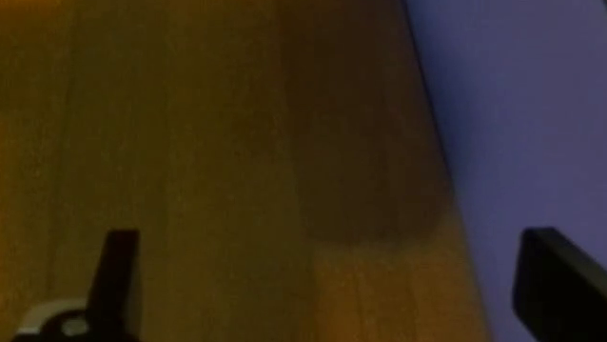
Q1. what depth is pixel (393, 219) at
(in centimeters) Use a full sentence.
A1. Pixel (393, 219) sits 46.9 centimeters from the camera.

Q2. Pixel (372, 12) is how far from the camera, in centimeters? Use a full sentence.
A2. Pixel (372, 12) is at a depth of 60.4 centimeters.

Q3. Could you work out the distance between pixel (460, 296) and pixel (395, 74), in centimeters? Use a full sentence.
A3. The actual distance between pixel (460, 296) and pixel (395, 74) is close to 19.1 centimeters.

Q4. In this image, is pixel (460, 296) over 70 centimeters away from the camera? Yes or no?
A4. No.

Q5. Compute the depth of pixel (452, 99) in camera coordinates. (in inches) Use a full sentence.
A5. Pixel (452, 99) sits 23.5 inches from the camera.

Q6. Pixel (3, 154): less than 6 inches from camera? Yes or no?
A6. No.

